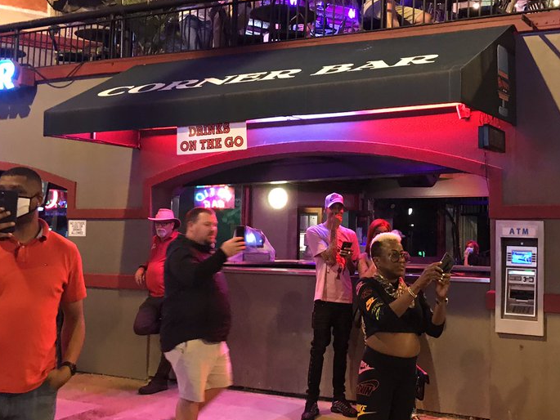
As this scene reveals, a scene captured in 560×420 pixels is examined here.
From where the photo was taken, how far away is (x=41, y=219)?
12.3ft

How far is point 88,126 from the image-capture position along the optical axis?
8624mm

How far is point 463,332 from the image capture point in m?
7.48

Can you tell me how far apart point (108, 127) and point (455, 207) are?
9323 millimetres

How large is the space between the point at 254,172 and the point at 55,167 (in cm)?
365

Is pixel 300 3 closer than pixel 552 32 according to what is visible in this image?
No

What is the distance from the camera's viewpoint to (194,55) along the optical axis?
9444 millimetres

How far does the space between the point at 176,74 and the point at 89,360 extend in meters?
3.93

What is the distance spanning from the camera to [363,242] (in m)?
16.3

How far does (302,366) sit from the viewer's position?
331 inches

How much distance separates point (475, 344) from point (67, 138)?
240 inches

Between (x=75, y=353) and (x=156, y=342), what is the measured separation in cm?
571

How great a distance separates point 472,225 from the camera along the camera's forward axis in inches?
629

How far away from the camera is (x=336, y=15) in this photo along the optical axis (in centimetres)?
1006

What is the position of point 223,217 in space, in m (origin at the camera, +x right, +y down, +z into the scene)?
(-1.23, 0.17, 16.70)

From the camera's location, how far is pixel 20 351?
346 cm

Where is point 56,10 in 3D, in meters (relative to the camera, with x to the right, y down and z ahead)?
(-3.75, -3.38, 12.88)

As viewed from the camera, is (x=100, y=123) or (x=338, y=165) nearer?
(x=100, y=123)

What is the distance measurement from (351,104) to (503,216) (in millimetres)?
1895

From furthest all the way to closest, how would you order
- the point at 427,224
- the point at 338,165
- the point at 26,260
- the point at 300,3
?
the point at 427,224 > the point at 338,165 > the point at 300,3 > the point at 26,260

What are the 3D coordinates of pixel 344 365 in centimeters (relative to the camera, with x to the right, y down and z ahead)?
(66, 158, 768)

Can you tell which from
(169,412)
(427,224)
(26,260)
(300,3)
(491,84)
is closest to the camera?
(26,260)

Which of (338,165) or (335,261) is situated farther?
(338,165)
